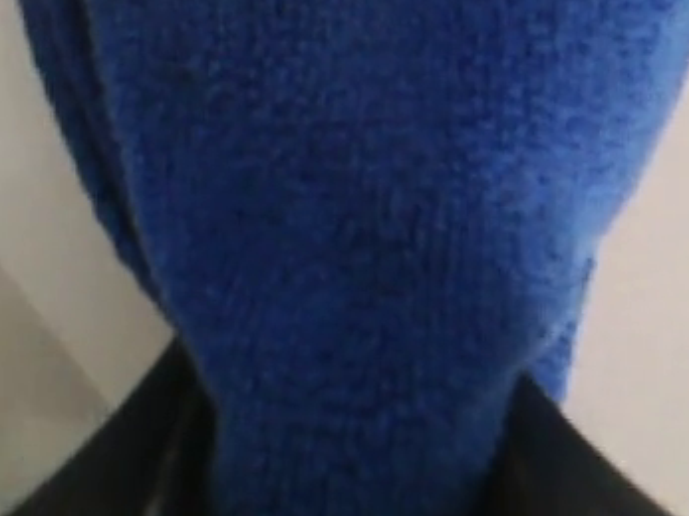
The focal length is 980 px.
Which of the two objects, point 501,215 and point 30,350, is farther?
point 30,350

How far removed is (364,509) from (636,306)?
75mm

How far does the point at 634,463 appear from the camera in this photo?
15.4 centimetres

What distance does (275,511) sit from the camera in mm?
85

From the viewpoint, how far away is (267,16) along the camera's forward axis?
0.073 meters

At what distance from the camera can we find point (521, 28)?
0.076 meters

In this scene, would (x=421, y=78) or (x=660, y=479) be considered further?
(x=660, y=479)

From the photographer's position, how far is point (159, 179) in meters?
0.079

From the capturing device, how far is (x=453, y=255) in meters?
0.079

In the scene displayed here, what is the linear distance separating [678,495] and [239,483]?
9.5cm

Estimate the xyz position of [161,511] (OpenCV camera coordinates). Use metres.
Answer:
(-0.014, 0.020, 0.081)

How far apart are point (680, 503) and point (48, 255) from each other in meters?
0.102

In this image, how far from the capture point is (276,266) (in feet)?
0.259

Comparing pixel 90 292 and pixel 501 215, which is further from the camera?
pixel 90 292

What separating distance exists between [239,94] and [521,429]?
0.139 feet

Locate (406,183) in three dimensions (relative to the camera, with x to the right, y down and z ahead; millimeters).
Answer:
(5, -6, 77)

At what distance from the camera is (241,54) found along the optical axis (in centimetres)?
7.4

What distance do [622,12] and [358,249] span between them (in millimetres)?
29

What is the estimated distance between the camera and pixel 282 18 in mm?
74

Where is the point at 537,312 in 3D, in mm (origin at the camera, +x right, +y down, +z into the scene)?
(16, 4, 82)
